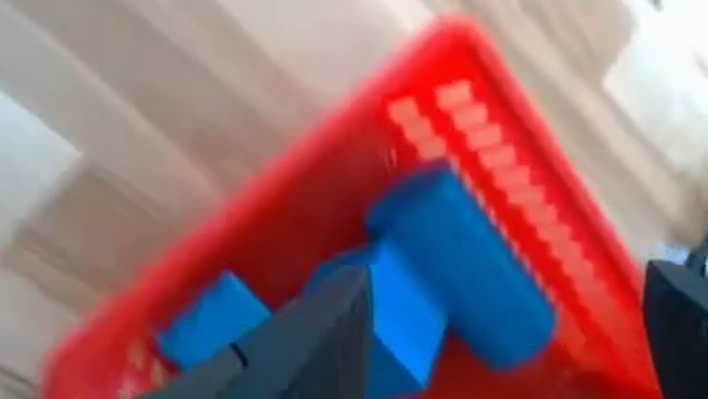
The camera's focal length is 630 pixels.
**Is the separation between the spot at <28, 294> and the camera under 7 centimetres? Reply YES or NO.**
NO.

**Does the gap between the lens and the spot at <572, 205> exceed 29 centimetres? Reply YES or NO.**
NO.

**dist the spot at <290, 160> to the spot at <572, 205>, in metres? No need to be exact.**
~0.08 metres.

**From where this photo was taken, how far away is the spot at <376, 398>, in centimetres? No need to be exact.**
~17 centimetres.

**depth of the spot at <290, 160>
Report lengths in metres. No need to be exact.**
~0.13 metres.

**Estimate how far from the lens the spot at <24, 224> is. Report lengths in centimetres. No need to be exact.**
~17 centimetres.

